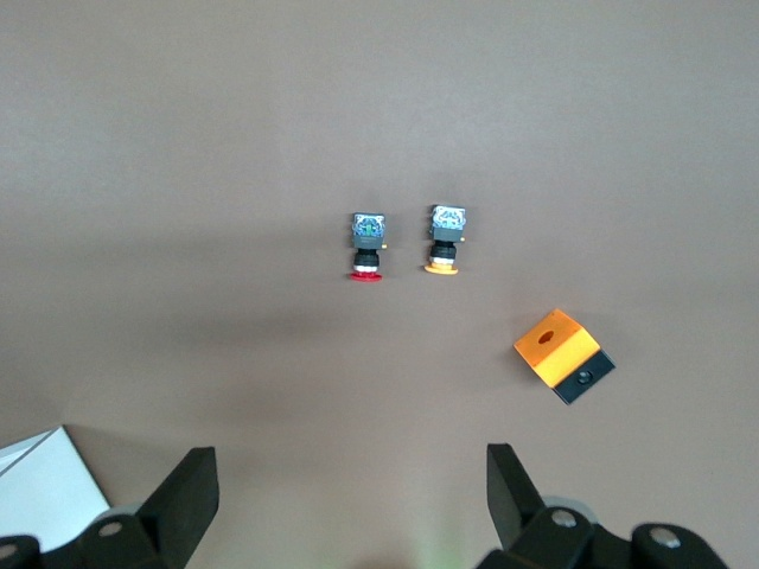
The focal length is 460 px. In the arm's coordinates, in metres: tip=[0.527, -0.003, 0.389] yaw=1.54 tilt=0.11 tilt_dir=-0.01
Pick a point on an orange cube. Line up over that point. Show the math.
Orange cube: at (563, 355)
Where the gripper would land: (368, 264)
Error right in the image: about 0.214 m
Error up in the image: about -0.095 m
Image right, in the arm's axes = (cos(yaw), sin(yaw)) = (cos(1.54), sin(1.54)) = (0.031, 1.000)
Image up, in the arm's axes = (-sin(yaw), cos(yaw)) = (-1.000, 0.031)
Move = error right * image right + error up * image up = 0.214 * (0.031, 1.000) + (-0.095) * (-1.000, 0.031) = (0.102, 0.211) m
Goal = tip + move = (0.527, -0.003) + (0.102, 0.211) = (0.629, 0.208) m
Length of the move = sqrt(0.102^2 + 0.211^2) = 0.234 m
Lined up before the move (within 0.02 m)? 0.234 >= 0.02, so no
